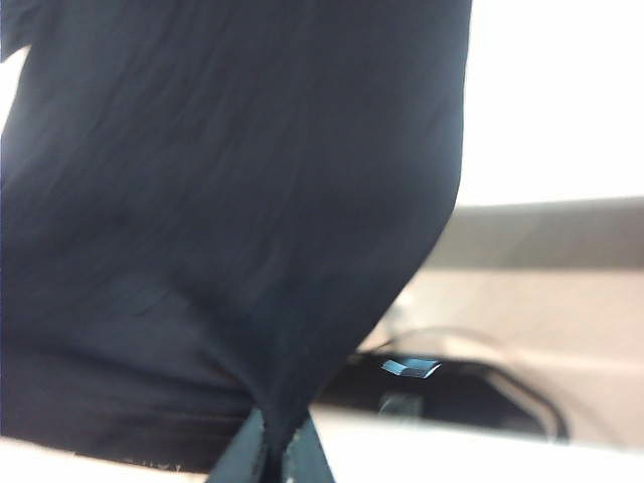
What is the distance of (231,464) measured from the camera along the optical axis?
7.7 centimetres

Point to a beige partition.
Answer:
[543, 303]

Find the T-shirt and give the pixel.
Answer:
(222, 181)
